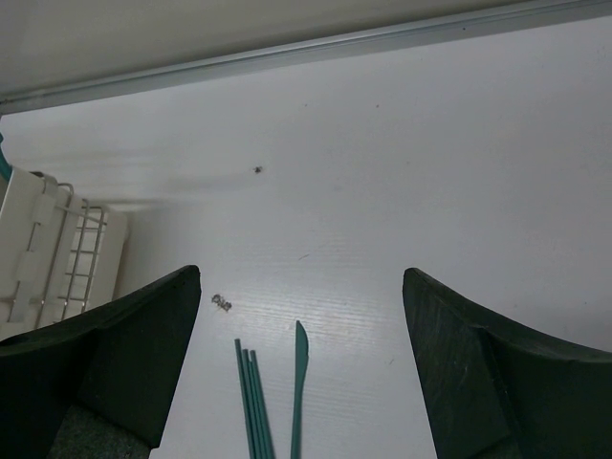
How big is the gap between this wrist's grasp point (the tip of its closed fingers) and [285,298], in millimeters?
274

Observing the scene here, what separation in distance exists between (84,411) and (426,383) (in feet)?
0.302

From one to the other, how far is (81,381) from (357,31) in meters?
0.513

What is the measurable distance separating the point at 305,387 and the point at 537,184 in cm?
30.4

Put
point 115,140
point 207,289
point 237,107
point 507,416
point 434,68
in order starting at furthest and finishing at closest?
1. point 115,140
2. point 237,107
3. point 207,289
4. point 434,68
5. point 507,416

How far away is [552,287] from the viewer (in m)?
0.330

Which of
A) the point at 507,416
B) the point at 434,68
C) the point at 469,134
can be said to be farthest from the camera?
the point at 434,68

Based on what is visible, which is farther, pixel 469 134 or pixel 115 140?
pixel 115 140

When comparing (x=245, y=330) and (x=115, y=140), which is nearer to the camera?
(x=245, y=330)

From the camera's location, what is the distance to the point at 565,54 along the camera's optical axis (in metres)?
0.375

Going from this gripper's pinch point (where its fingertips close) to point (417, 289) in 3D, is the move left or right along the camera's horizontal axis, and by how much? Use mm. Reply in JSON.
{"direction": "right", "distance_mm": 41}

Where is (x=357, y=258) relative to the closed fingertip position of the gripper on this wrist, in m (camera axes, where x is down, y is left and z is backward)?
(0.015, -0.051, -0.249)

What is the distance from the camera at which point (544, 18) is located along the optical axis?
397mm

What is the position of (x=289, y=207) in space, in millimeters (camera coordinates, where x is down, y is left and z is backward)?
(-23, 30, -441)

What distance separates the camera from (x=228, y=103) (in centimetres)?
51.3

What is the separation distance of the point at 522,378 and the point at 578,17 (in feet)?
1.536

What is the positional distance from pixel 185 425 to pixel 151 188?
30.7 cm

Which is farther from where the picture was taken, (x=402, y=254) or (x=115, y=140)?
(x=115, y=140)

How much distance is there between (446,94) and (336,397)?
339mm

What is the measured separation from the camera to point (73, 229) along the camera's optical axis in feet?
1.397

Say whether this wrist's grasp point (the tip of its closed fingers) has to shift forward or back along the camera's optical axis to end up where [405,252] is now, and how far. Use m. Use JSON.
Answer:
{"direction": "forward", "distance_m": 0.233}

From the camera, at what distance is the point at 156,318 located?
0.355 feet

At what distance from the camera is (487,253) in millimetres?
355

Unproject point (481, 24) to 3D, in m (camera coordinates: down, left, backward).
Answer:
(-0.230, -0.190, -0.422)

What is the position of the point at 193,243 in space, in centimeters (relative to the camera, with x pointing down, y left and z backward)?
(2.1, 15.3, -47.6)

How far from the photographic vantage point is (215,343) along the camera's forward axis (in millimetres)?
431

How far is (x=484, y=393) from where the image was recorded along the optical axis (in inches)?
3.02
